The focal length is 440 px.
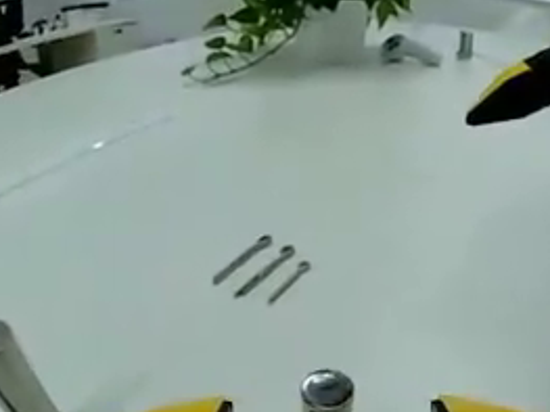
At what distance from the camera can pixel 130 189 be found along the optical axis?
0.365 meters

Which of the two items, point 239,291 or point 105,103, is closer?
point 239,291

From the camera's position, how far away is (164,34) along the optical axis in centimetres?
348.2

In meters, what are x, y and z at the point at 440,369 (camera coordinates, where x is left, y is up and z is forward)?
(-0.074, -0.075, 0.182)

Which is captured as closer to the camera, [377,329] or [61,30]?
[377,329]

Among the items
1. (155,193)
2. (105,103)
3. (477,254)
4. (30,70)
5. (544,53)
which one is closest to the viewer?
(544,53)

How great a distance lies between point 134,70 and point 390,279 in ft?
2.693

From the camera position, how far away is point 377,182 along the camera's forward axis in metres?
0.353

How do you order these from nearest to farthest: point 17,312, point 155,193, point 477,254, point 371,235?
point 17,312
point 477,254
point 371,235
point 155,193

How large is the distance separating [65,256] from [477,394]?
0.860ft

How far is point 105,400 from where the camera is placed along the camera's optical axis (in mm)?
176

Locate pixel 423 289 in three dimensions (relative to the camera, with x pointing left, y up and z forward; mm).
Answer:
(-82, -47, 233)

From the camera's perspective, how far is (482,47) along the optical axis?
107.3 centimetres

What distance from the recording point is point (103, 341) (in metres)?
0.208

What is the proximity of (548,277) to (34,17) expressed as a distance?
5854mm

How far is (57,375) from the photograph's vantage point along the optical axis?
187 millimetres

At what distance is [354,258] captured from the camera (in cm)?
26.4

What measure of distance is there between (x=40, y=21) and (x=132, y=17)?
0.868 meters

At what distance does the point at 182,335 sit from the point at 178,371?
24 millimetres

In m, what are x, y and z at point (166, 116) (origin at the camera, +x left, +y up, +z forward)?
(0.142, 0.115, 0.552)

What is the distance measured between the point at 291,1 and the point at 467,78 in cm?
34.8

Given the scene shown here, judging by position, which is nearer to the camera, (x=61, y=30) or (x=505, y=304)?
(x=505, y=304)

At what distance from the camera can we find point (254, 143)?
0.446 metres
